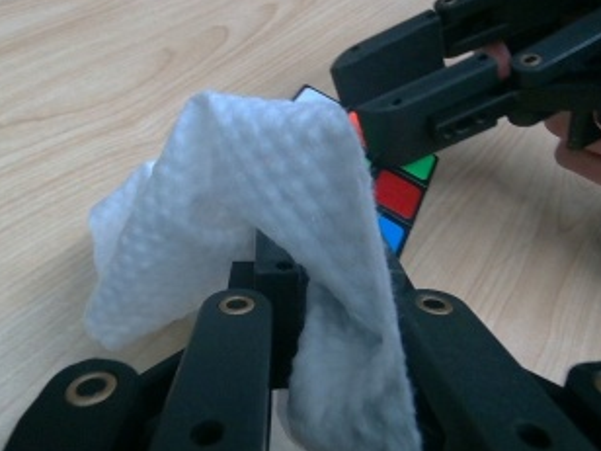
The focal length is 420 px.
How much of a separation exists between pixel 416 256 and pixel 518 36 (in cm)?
9.5

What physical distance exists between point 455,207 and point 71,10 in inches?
9.14

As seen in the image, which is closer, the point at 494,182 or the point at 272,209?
the point at 272,209

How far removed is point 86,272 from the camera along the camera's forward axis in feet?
0.486

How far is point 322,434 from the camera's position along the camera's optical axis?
2.77 inches

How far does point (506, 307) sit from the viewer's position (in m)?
0.196

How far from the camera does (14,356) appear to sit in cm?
12.7

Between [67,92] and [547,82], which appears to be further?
[67,92]

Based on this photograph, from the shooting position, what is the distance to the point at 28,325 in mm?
133

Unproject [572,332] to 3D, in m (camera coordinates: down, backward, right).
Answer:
(0.048, -0.199, 0.122)

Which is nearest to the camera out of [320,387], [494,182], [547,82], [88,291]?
[320,387]

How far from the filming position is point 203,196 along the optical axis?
0.300 ft

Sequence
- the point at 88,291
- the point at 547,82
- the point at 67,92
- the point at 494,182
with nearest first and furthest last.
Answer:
the point at 547,82 < the point at 88,291 < the point at 67,92 < the point at 494,182

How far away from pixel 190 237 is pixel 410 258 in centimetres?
12.7

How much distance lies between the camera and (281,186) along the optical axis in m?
0.079

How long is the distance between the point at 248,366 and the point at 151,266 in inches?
1.85

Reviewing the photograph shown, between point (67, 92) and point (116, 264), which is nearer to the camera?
point (116, 264)

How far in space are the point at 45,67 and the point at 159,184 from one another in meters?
0.152

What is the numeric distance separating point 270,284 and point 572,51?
0.101 metres

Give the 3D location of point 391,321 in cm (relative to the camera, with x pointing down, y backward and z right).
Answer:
(1.5, -6.9, 1.4)

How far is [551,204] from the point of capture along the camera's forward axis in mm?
245

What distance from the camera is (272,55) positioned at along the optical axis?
24.8 cm

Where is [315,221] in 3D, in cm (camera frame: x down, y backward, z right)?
(-0.1, -7.8, 0.3)
